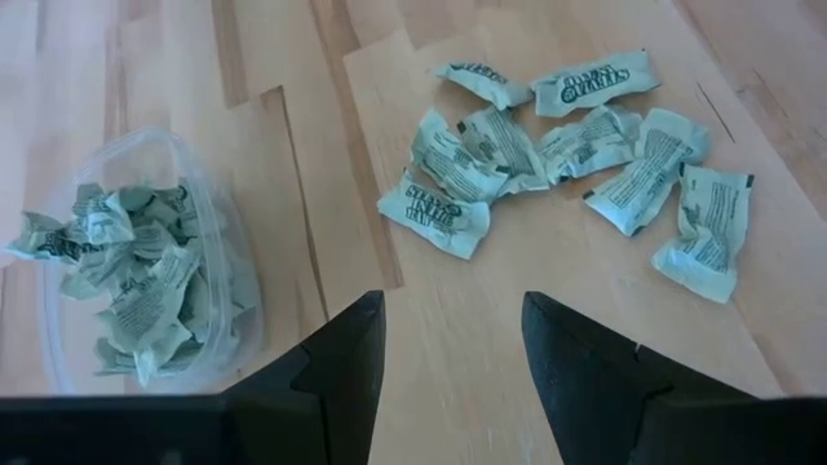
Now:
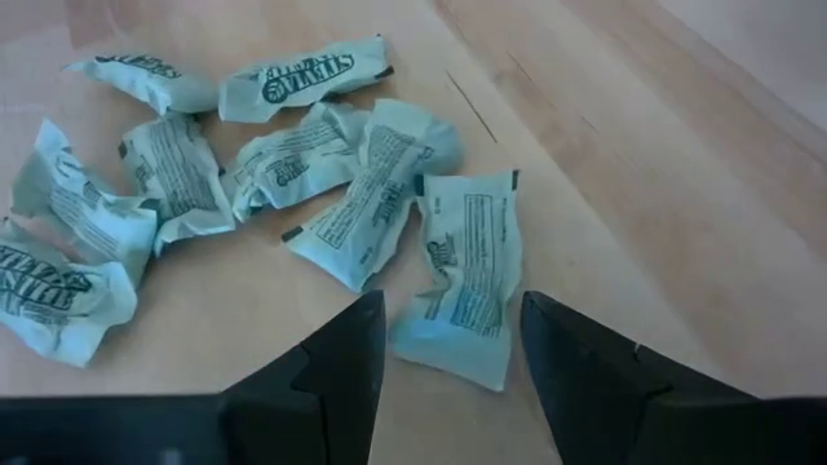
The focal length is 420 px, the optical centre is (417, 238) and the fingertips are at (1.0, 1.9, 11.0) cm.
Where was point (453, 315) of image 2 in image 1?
[698, 254]
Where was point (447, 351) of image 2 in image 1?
[689, 275]
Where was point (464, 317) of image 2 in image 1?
[704, 257]
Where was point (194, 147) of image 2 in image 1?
[516, 131]
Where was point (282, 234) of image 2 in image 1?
[582, 194]
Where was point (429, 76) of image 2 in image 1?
[682, 86]
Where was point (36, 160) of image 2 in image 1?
[419, 134]
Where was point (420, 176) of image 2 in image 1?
[682, 164]
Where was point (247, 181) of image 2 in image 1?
[558, 158]
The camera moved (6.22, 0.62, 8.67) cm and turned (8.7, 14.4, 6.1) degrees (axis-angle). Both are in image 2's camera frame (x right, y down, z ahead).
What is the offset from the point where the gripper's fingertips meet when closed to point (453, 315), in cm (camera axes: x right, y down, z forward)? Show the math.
Same point in image 1: (698, 254)
Lens distortion: small
Without the rotation = (698, 254) rotated by (-8.7, -14.4, -6.1) degrees = (570, 291)
Disparity in x = 570 - 453 = 117 px
Pixels from centre = 570 - 417 = 153 px
Depth = (focal length · move right - pixels from centre · move ahead) / disparity = (420 · 6.22 - 153 · 8.67) / 117 = (2612.4 - 1326.51) / 117 = 1285.89 / 117 = 11.0 cm
Right of the camera = (x - centre x) · depth / focal length = (453 - 417) · 11.0 / 420 = 0.9 cm
Down from the camera = (y - centre y) · depth / focal length = (315 - 238) · 11.0 / 420 = 2.0 cm
From the fingertips = (right, down, depth) - fingertips = (0.9, 2.0, 11.0) - (1.0, 1.9, 11.0) = (-0.1, 0.1, 0.0) cm
Between the fingers? yes
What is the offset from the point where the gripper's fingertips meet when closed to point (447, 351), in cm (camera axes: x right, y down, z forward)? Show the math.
Same point in image 1: (689, 275)
Lens distortion: small
Without the rotation = (689, 275) rotated by (-8.7, -14.4, -6.1) degrees = (567, 311)
Disparity in x = 567 - 447 = 120 px
Pixels from centre = 567 - 417 = 150 px
Depth = (focal length · move right - pixels from centre · move ahead) / disparity = (420 · 6.22 - 150 · 8.67) / 120 = (2612.4 - 1300.5) / 120 = 1311.9 / 120 = 10.9 cm
Right of the camera = (x - centre x) · depth / focal length = (447 - 417) · 10.9 / 420 = 0.8 cm
Down from the camera = (y - centre y) · depth / focal length = (351 - 238) · 10.9 / 420 = 2.9 cm
From the fingertips = (right, down, depth) - fingertips = (0.8, 2.9, 10.9) - (1.0, 1.9, 11.0) = (-0.2, 1.0, -0.1) cm
Between the fingers? yes
